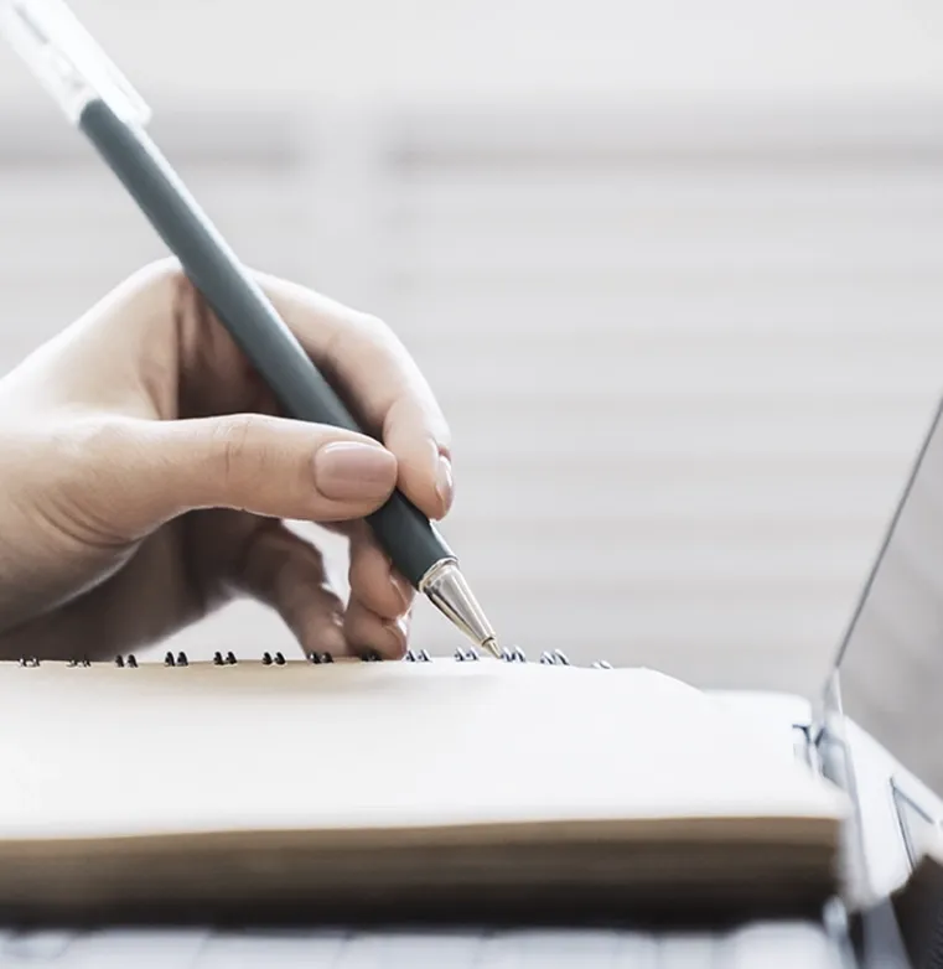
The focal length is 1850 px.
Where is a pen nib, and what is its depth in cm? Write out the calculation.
Position in the image: (460, 605)
Edge pixels: (433, 569), (500, 657)
Apparent size = sqrt((500 - 433)^2 + (657 - 569)^2) = 111 px
Physical size ≈ 1.8 cm
Depth = focal length * physical size / apparent size = 1850 * 1.8 / 111 = 30.0 cm
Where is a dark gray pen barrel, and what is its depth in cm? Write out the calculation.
Position in the image: (250, 316)
Edge pixels: (91, 104), (429, 565)
Apparent size = sqrt((429 - 91)^2 + (565 - 104)^2) = 572 px
Physical size ≈ 10.2 cm
Depth = focal length * physical size / apparent size = 1850 * 10.2 / 572 = 33.0 cm
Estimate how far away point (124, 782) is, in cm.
22.2
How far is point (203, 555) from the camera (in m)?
0.374
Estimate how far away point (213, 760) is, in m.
0.227
